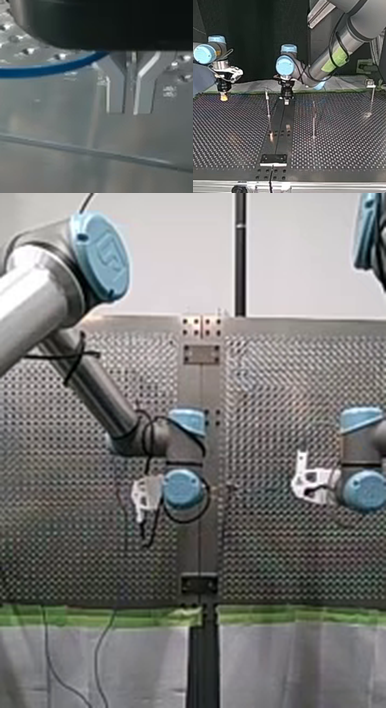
Comparing how far the surface at 101,43 and the surface at 154,155 are from the camera, the nearer is the surface at 101,43.
Comparing how far the surface at 41,63 and the surface at 175,21 are from the camera, the nearer is the surface at 175,21.
The surface at 53,84 appears at a camera distance of 24.8 centimeters.
The surface at 149,126 is at a depth of 23.3 centimeters.
Seen from the camera, the surface at 54,83 lies at a depth of 24.8 centimeters.
The distance from the surface at 149,126 to the surface at 41,63 is 7.7 centimeters.
